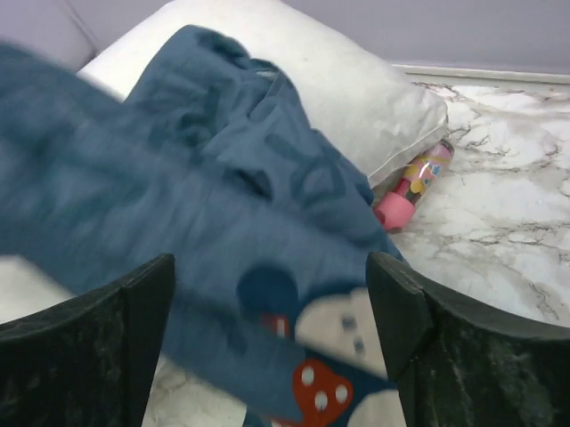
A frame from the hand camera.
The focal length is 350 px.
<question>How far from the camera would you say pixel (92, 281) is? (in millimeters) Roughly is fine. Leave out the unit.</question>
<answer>169</answer>
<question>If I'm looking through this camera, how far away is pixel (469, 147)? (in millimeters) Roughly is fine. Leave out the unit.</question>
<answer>460</answer>
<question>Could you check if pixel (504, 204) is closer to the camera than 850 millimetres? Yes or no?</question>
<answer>yes</answer>
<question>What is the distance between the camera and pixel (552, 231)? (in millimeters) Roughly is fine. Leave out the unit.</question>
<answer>392</answer>
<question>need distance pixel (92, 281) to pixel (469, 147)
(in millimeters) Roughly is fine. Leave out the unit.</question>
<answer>462</answer>
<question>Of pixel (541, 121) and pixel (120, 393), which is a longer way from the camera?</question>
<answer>pixel (541, 121)</answer>
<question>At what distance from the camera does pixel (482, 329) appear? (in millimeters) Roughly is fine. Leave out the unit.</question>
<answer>66</answer>
